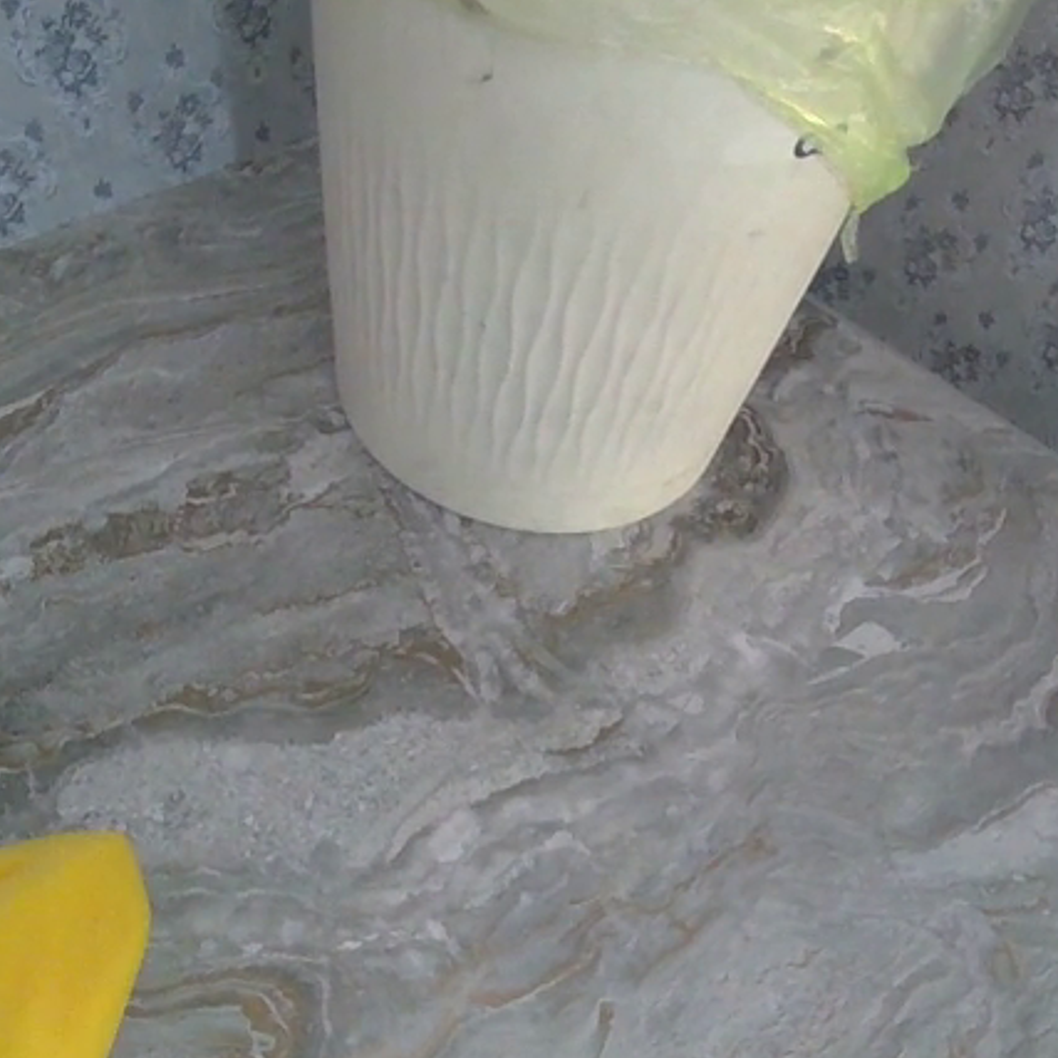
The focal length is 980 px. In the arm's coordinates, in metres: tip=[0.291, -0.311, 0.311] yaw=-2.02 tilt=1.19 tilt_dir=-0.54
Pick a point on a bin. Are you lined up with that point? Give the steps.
Bin: pixel (551, 276)
Spot straight below the gripper: below the image
Offset right in the image ≈ -0.003 m
Offset up in the image ≈ 0.273 m
Image right, in the arm's axes = (cos(yaw), sin(yaw)) = (cos(-2.02), sin(-2.02)) = (-0.434, -0.901)
Image up, in the arm's axes = (-sin(yaw), cos(yaw)) = (0.901, -0.434)
Move = offset right · image right + offset up · image up = -0.003 · (-0.434, -0.901) + 0.273 · (0.901, -0.434) = (0.247, -0.116) m
New position = tip + move = (0.291, -0.311) + (0.247, -0.116) = (0.538, -0.427) m
Distance to move = √(0.247² + (-0.116)²) = 0.273 m
Lined up (within 0.02 m)? 0.273 ≥ 0.02, so no
